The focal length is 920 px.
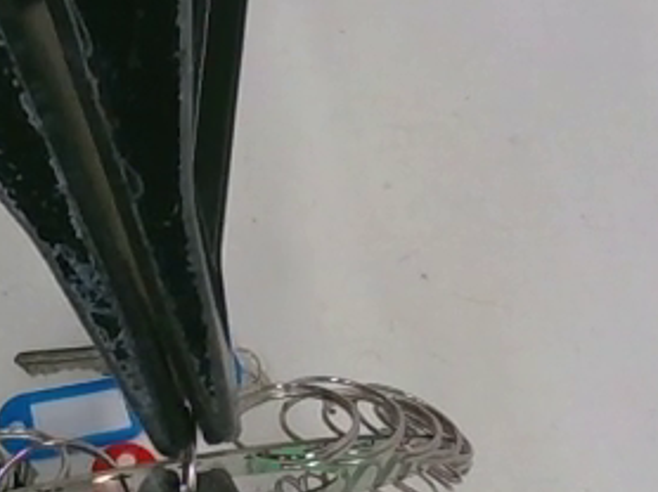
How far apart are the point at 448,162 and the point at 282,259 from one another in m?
0.086

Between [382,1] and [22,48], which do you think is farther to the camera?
[382,1]

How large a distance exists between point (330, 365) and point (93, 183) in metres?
0.218

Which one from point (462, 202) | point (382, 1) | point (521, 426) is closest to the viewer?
point (521, 426)

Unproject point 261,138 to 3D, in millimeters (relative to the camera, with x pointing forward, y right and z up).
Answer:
(356, -26, 40)

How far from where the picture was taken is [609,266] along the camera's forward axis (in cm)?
38.3

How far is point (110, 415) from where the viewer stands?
0.925 feet

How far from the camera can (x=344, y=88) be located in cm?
38.0

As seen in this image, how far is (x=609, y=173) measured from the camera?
1.332 feet

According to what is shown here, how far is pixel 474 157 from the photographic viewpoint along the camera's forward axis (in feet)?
1.267

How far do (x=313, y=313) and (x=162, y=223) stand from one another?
0.711 ft

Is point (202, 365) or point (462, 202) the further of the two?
point (462, 202)

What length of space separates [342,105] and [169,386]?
0.263 m

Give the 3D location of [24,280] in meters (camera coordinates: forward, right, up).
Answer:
(0.295, -0.100, -0.011)

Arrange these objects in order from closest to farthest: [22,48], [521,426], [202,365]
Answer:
1. [22,48]
2. [202,365]
3. [521,426]

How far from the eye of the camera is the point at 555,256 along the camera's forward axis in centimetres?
37.6

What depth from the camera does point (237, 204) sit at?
338 millimetres

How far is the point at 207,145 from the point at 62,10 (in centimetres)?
5.0

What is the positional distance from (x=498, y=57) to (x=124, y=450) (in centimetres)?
23.9

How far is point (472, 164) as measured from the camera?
1.259 ft

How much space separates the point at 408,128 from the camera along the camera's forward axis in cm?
38.1

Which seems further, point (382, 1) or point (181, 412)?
point (382, 1)

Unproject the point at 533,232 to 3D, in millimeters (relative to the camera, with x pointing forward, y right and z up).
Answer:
(378, 78, 4)
